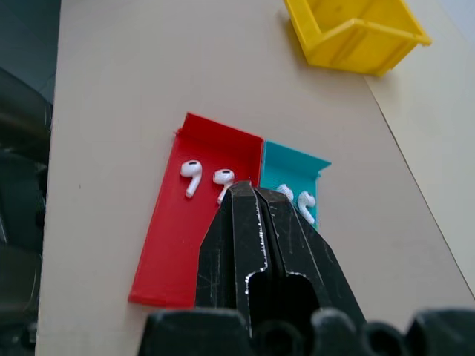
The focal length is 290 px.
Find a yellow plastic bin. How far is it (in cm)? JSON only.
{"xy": [360, 36], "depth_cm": 35.5}
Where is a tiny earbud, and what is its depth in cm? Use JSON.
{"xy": [306, 200], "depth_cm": 26.6}
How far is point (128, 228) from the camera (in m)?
0.213
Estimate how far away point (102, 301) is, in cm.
18.5
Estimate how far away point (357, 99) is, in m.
0.394
